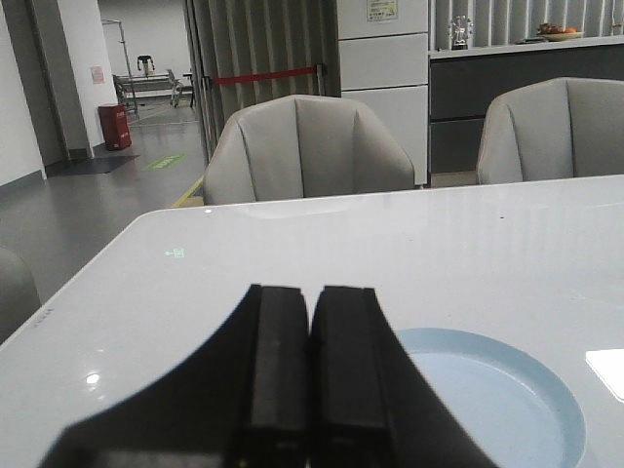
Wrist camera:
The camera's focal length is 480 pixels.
> Depth to point (468, 415), please. (Unit: inches) Roughly is fine.
Point (468, 415) is at a depth of 14 in.
> Could you figure out which of point (9, 282) and point (329, 153) is farther away?
Looking at point (9, 282) and point (329, 153), the one further back is point (329, 153).
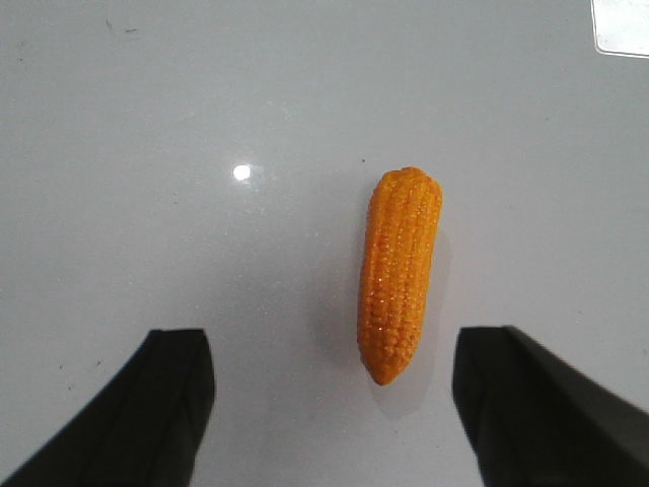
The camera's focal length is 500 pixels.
> Depth to point (342, 152), please. (Unit: inches) Roughly is fine.
Point (342, 152) is at a depth of 15 in.
> Could you figure out which of point (47, 420) and point (167, 404) is farther away?
Looking at point (47, 420) and point (167, 404), the one further back is point (47, 420).
